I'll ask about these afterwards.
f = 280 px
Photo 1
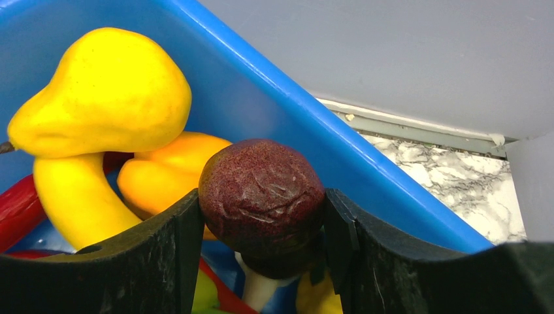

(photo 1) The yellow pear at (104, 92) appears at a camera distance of 13.1 centimetres.
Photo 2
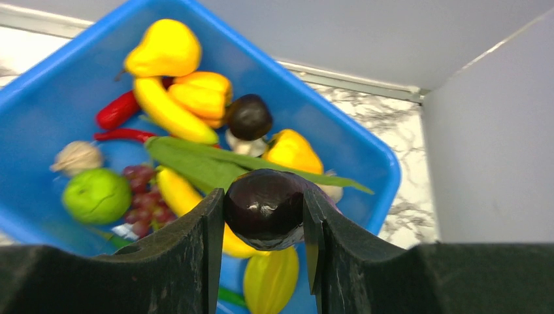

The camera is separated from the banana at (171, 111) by 35.2 centimetres.
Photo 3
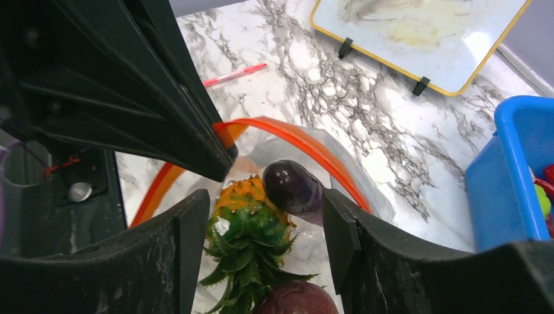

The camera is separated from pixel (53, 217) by 37.4 centimetres.
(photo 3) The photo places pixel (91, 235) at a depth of 36.5 centimetres.
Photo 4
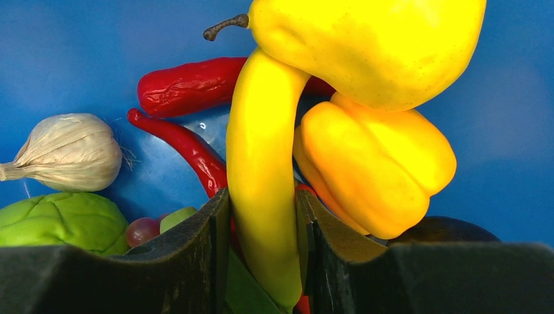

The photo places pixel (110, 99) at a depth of 18.5 centimetres.
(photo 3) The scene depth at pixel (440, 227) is 38.0 centimetres.
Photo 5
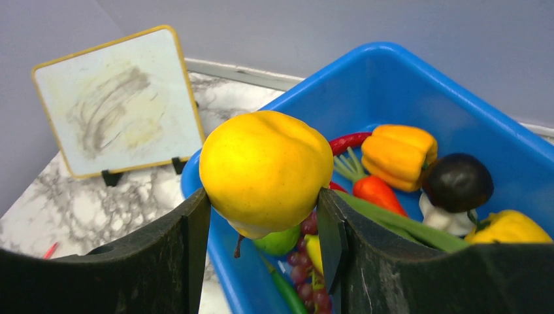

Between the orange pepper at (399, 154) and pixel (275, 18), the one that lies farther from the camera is pixel (275, 18).
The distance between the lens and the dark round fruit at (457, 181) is 28.3 centimetres.
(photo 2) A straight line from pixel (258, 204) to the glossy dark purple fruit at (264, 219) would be 0.7 centimetres long.
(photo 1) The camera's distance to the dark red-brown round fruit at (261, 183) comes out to 12.0 centimetres.
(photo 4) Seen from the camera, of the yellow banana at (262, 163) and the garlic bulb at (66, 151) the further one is the garlic bulb.
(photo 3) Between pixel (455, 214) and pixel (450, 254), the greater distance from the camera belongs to pixel (455, 214).
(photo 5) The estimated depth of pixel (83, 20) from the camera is 64.3 centimetres.
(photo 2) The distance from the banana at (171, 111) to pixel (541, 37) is 53.7 centimetres.
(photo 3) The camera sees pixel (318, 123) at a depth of 45.6 centimetres.
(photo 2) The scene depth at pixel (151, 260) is 6.0 centimetres.
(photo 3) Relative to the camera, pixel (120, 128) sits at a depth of 12.0 centimetres.
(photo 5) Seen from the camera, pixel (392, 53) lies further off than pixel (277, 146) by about 20.2 centimetres.
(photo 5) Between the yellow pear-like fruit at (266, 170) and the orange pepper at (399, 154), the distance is 25.0 centimetres.
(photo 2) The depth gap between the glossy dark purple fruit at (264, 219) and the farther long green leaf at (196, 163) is 20.4 centimetres.
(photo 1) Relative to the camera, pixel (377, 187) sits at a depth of 16.6 centimetres.
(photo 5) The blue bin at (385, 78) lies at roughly 36.3 centimetres from the camera.
